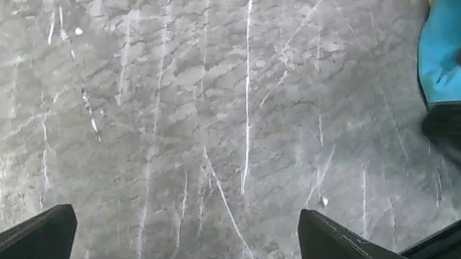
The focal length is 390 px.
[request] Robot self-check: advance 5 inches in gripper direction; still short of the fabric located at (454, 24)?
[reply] Yep
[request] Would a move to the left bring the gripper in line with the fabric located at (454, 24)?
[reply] Nope
